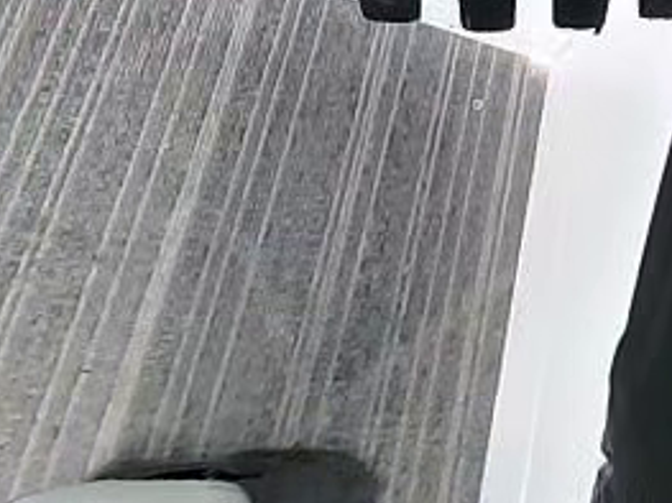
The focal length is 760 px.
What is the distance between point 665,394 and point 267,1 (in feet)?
2.223

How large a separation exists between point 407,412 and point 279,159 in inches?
9.19

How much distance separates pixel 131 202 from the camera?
0.650m

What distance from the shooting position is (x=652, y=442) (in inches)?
2.42

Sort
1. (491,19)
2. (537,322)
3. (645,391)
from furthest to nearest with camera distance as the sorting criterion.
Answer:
(537,322) > (491,19) > (645,391)

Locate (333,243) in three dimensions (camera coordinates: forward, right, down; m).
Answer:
(0.666, 0.000, -0.008)

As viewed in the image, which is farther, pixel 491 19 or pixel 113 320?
pixel 113 320

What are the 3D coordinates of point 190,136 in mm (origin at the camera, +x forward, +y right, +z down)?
(664, -114, -96)

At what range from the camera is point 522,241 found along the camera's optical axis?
68.5cm

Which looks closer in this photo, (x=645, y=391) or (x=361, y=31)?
(x=645, y=391)

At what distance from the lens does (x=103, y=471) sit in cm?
62.0

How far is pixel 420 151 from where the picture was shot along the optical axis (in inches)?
27.04

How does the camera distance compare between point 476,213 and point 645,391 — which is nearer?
point 645,391

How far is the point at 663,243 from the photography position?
0.194 feet

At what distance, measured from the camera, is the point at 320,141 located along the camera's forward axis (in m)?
0.677

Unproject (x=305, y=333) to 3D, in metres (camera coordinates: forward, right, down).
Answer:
(0.652, -0.021, 0.063)

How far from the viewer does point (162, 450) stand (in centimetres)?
62.7

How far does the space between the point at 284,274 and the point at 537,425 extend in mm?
234

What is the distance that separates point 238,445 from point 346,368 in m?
0.093

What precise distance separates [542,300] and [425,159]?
17.2 cm

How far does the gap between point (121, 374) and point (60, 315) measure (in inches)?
2.39

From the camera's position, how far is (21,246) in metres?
0.637

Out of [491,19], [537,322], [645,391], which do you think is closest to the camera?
[645,391]
